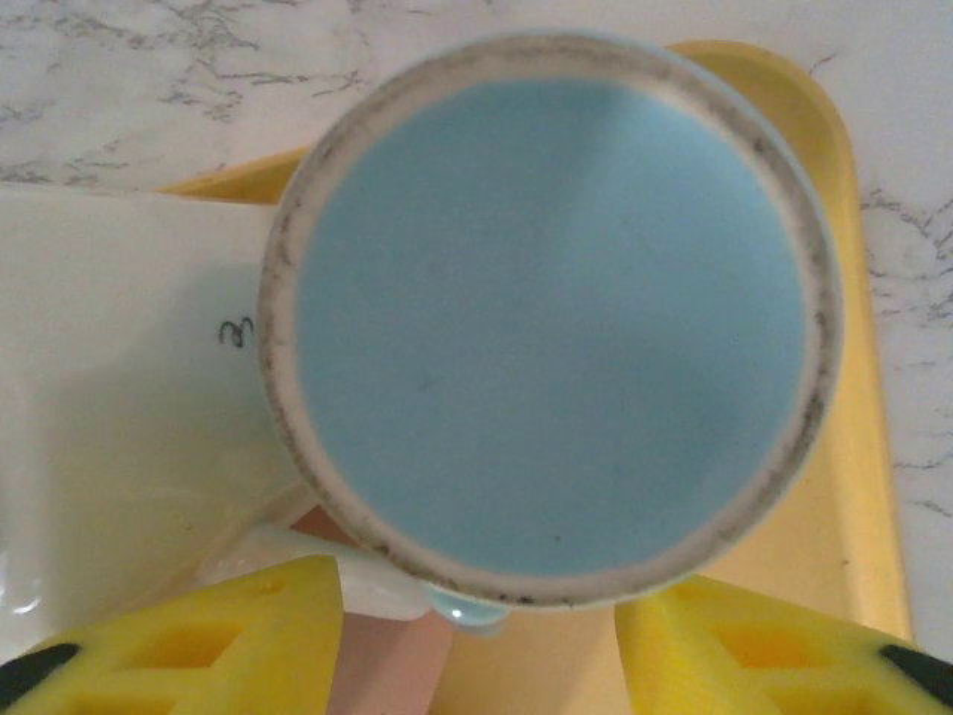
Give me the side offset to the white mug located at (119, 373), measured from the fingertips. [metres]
0.045 metres left
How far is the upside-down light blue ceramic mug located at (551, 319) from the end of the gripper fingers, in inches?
approx. 2.1 inches
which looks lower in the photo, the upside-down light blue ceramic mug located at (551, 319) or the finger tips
the finger tips
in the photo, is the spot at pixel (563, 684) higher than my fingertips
no
